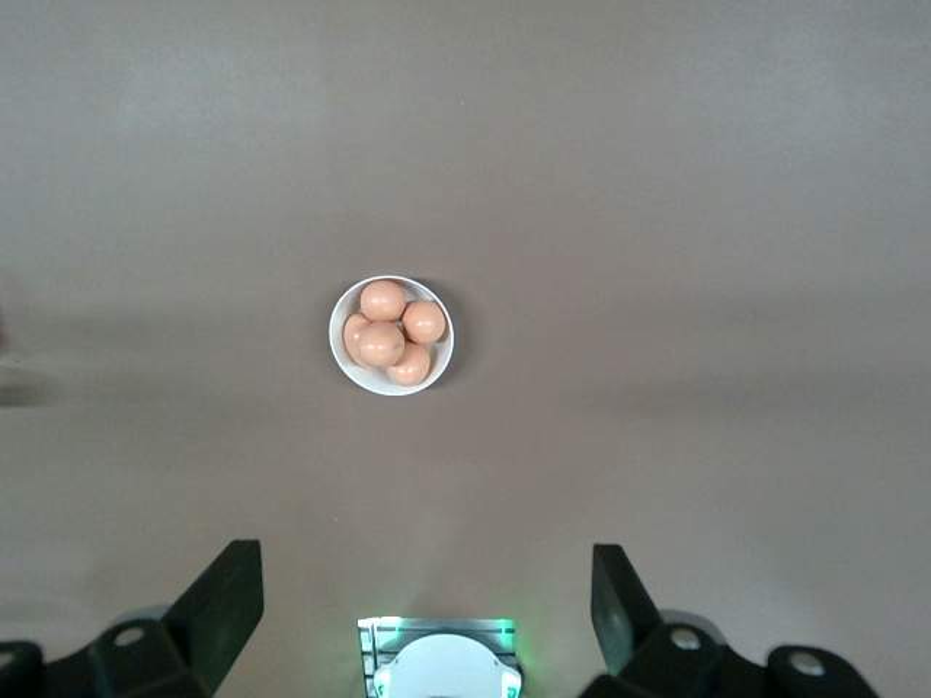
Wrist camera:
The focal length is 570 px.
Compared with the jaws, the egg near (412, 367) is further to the left in the image.
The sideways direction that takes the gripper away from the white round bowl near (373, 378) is right.
